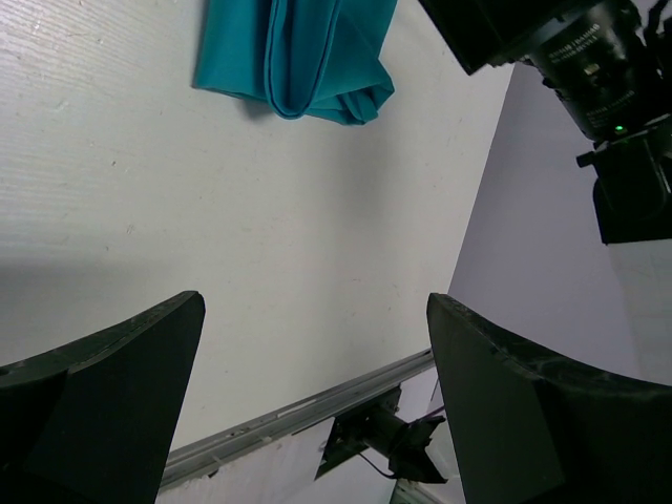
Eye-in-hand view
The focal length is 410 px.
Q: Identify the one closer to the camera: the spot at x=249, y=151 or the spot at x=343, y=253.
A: the spot at x=249, y=151
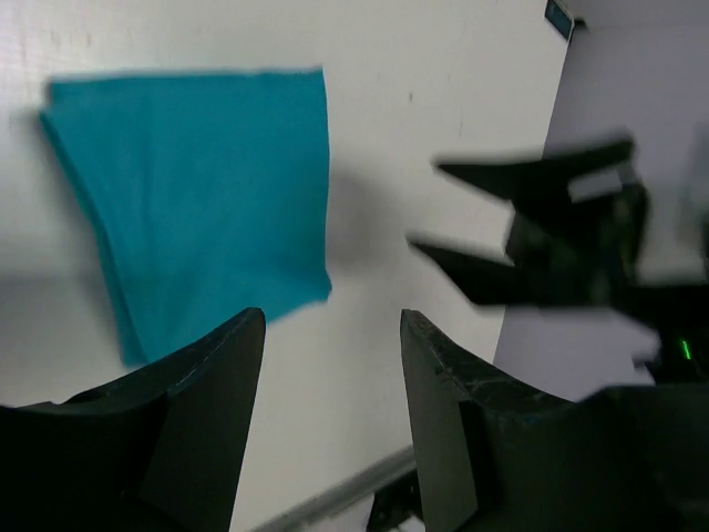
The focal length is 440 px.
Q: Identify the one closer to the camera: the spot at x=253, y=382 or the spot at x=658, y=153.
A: the spot at x=253, y=382
